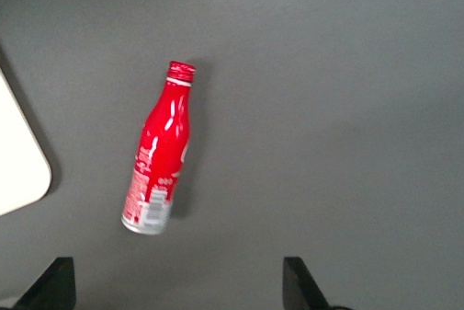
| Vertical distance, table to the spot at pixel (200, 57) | 0.0 cm |
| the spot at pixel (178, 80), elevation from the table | 3.7 cm |
